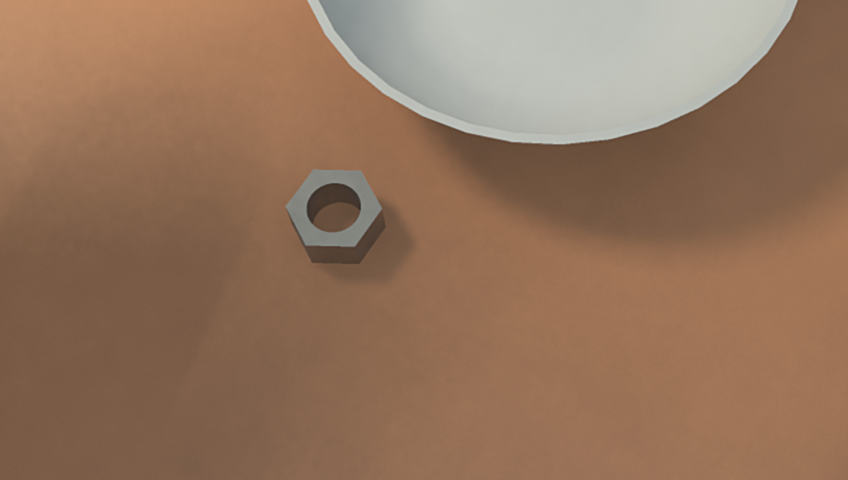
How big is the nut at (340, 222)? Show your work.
True size ≈ 3.2 cm
Edge pixels: (314, 170), (360, 262)
Apparent size = sqrt((360 - 314)^2 + (262 - 170)^2) = 103 px
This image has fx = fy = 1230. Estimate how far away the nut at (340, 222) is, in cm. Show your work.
Depth = focal length * true size / apparent size = 1230 * 3.2 / 103 = 38.2 cm
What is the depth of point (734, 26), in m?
0.385
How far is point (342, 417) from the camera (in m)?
0.361
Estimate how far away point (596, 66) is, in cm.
40.1
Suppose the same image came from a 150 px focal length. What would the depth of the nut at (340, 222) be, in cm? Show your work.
Depth = focal length * true size / apparent size = 150 * 3.2 / 103 = 4.7 cm
